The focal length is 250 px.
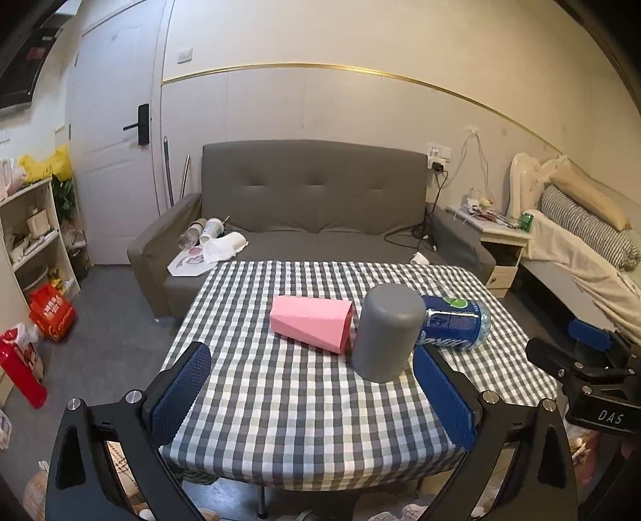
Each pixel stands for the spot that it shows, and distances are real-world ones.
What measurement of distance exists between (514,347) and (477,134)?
4.632ft

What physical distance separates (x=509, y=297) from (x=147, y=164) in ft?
8.01

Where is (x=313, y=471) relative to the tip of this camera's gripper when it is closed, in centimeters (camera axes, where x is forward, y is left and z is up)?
(4.0, -0.3, -14.2)

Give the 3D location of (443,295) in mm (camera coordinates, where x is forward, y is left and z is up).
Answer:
(417, -250, -40)

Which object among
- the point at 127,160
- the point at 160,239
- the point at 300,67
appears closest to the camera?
the point at 160,239

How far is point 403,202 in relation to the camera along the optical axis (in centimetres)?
116.4

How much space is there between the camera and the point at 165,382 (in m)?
0.07

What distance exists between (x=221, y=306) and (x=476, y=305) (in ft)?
1.25

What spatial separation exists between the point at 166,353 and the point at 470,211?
1.66 metres

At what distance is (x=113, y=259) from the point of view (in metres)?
1.39

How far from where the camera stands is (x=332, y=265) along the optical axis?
49.5cm

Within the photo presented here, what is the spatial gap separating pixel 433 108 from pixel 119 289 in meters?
2.13

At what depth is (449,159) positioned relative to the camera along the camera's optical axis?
3.823ft

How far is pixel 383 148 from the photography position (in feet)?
3.54

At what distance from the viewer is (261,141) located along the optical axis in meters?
1.05

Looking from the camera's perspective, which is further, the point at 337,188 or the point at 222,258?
the point at 337,188

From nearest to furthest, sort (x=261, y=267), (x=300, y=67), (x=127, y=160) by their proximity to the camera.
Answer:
(x=261, y=267)
(x=300, y=67)
(x=127, y=160)

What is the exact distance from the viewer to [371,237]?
116.7 cm

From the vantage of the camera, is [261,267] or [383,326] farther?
[261,267]

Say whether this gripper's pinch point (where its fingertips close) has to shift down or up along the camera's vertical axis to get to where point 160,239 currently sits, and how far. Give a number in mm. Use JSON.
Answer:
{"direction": "up", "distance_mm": 171}

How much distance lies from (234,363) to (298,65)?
1.30m

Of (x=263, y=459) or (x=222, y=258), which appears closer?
(x=263, y=459)

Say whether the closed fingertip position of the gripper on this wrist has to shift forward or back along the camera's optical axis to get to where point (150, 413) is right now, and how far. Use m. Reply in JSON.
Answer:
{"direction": "back", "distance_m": 0.072}

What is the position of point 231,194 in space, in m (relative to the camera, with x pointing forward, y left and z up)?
(1.119, 0.385, 0.392)

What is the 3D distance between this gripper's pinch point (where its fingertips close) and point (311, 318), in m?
0.16

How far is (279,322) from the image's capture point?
0.985 ft

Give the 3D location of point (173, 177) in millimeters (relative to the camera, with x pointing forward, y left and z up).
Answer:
(1163, 776, 549)
